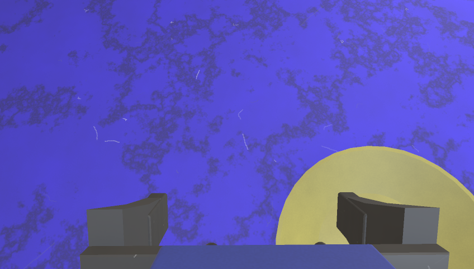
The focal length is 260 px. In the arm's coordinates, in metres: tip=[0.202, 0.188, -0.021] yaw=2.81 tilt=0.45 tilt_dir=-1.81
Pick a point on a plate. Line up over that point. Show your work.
Plate: pixel (383, 184)
Where the gripper would land: (250, 215)
Offset right in the picture ≈ 0.106 m
Offset up in the picture ≈ 0.022 m
Picture right, in the arm's axes = (cos(yaw), sin(yaw)) = (cos(2.81), sin(2.81)) = (-0.946, 0.326)
Picture up, in the arm's axes = (-sin(yaw), cos(yaw)) = (-0.326, -0.946)
Move = offset right * picture right + offset up * picture up = 0.106 * (-0.946, 0.326) + 0.022 * (-0.326, -0.946) = (-0.107, 0.014) m
New position = tip + move = (0.202, 0.188) + (-0.107, 0.014) = (0.095, 0.202) m
Length of the move = sqrt((-0.107)^2 + 0.014^2) = 0.108 m
Lined up before moving (within 0.02 m)? 0.108 >= 0.02, so no
